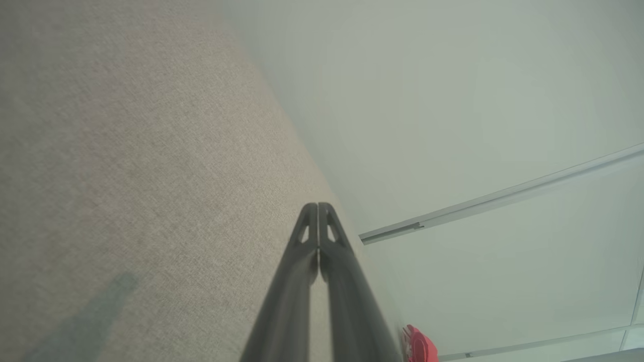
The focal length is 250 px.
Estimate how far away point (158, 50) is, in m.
0.203
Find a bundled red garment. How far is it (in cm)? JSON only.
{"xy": [421, 348], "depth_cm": 51.3}
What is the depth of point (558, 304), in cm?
107.7
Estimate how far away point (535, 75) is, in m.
0.606
